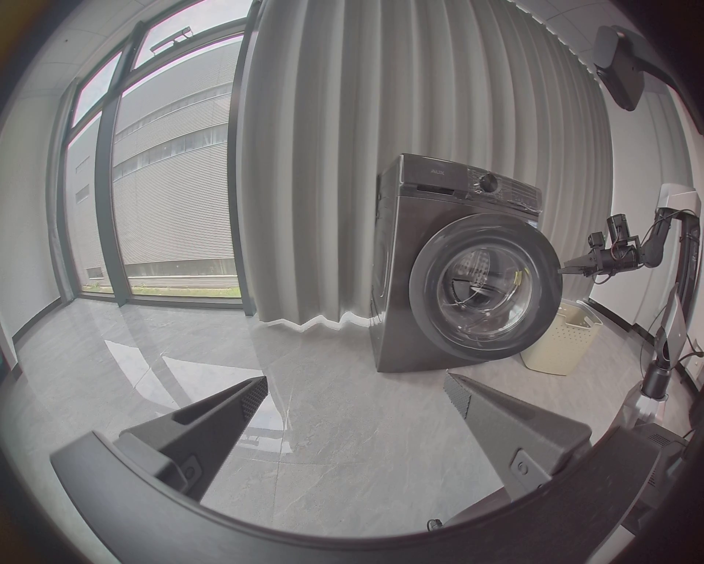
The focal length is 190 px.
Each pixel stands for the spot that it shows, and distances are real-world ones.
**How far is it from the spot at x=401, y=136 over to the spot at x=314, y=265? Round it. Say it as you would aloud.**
Thirty-two inches.

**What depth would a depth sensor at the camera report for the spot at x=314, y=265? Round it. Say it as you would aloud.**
Forty inches.

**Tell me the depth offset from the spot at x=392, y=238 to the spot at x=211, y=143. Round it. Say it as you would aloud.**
Eleven inches.

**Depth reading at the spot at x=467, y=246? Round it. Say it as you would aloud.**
Twenty-two inches.

